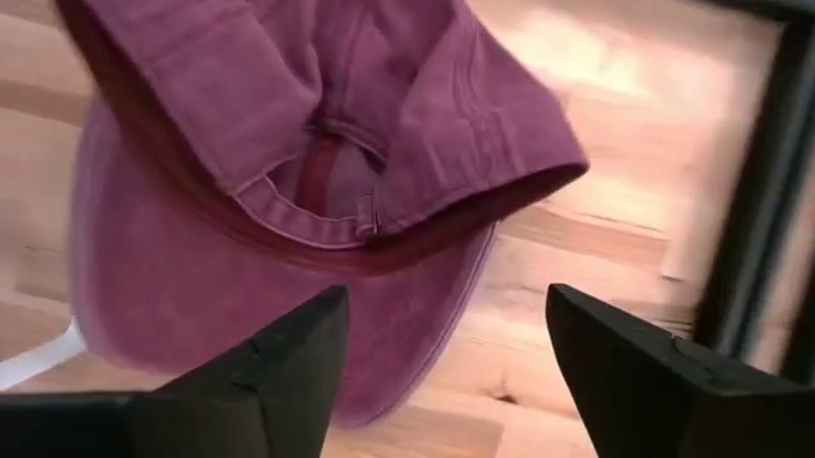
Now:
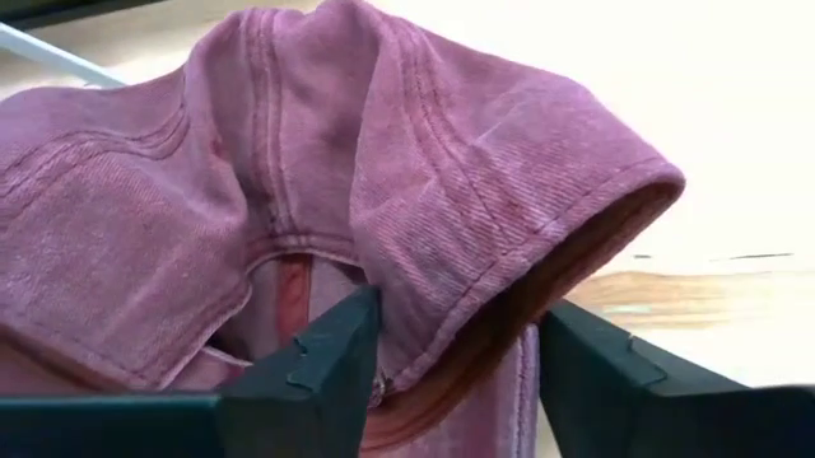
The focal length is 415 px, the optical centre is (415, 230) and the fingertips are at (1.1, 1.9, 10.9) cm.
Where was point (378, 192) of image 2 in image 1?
[427, 112]
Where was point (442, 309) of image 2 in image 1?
[446, 189]
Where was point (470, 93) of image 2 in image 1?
[488, 73]
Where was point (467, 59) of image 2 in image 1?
[496, 52]
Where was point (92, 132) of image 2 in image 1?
out of view
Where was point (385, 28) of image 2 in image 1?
[460, 8]
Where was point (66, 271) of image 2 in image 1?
[211, 90]
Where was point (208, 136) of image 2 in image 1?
[309, 27]
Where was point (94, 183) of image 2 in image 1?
[244, 33]
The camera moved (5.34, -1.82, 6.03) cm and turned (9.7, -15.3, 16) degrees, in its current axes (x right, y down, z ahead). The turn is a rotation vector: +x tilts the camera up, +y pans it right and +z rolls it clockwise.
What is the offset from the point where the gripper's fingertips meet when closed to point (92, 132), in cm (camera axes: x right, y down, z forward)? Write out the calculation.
Same point in image 1: out of view, so can't triangulate
Depth ≈ 11.5 cm
Right of the camera ≈ -9.1 cm
Down from the camera ≈ -2.7 cm
Offset = (right, down, depth) − fingertips = (-9.1, -2.7, 11.5) − (1.1, 1.9, 10.9) = (-10.2, -4.6, 0.6) cm
Would closing now pinch that exact spot? no
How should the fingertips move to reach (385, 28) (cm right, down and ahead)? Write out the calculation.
Same point in image 1: (460, 8)
Lens distortion: small
Without the rotation = (460, 8) rotated by (-9.7, 15.3, -16) degrees = (515, 65)
Disparity in x = 515 − 385 = 130 px
Pixels from centre = 515 − 415 = 100 px
Depth = (focal length × move right − pixels from centre × move ahead) / disparity = (415 × 5.34 − 100 × 6.03) / 130 = (2216.1 − 603) / 130 = 1613.1 / 130 = 12.4 cm
Right of the camera = (x − centre x) × depth / focal length = (385 − 415) × 12.4 / 415 = -0.9 cm
Down from the camera = (y − centre y) × depth / focal length = (28 − 230) × 12.4 / 415 = -6.0 cm
Offset = (right, down, depth) − fingertips = (-0.9, -6.0, 12.4) − (1.1, 1.9, 10.9) = (-2.0, -7.9, 1.5) cm
Would closing now pinch that exact spot? no
